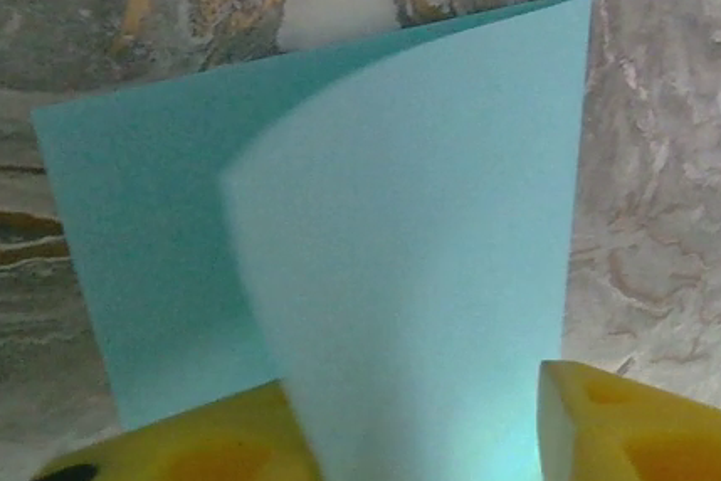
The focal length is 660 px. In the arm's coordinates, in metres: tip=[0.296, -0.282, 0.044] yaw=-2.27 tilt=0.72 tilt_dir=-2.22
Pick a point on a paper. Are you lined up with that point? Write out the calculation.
Paper: at (362, 200)
Spot straight below the gripper: (371, 336)
Gap right in the image ≈ 0.003 m
Gap up in the image ≈ 0.022 m
Image right, in the arm's axes = (cos(yaw), sin(yaw)) = (cos(-2.27), sin(-2.27)) = (-0.644, -0.765)
Image up, in the arm's axes = (-sin(yaw), cos(yaw)) = (0.765, -0.644)
Move = gap right · image right + gap up · image up = 0.003 · (-0.644, -0.765) + 0.022 · (0.765, -0.644) = (0.015, -0.016) m
Target = tip + move = (0.296, -0.282) + (0.015, -0.016) = (0.311, -0.298) m
Length of the move = √(0.015² + (-0.016)²) = 0.022 m
Lined up (within 0.02 m)? 0.022 ≥ 0.02, so no
